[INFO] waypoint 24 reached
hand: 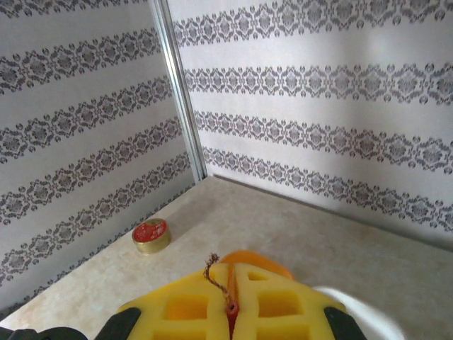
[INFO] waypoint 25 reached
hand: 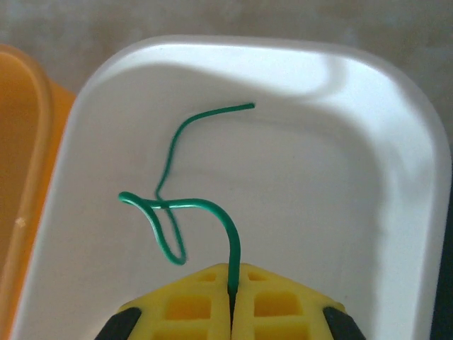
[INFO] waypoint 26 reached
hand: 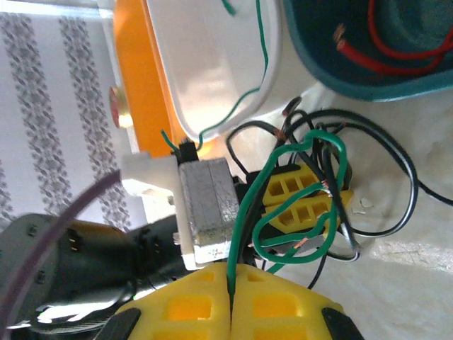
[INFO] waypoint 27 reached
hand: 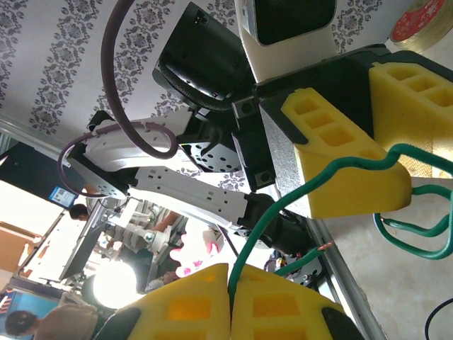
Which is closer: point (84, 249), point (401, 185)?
point (401, 185)
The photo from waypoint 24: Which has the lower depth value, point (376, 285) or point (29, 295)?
point (376, 285)
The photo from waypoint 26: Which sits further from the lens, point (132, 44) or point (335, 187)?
point (132, 44)
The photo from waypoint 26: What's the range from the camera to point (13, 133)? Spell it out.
seventy centimetres
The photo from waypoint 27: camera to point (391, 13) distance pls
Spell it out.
sixty-four centimetres
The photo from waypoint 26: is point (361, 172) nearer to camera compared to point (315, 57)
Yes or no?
no
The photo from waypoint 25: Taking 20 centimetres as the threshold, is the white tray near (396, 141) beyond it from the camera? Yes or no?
no
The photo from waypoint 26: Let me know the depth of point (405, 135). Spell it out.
sixteen centimetres
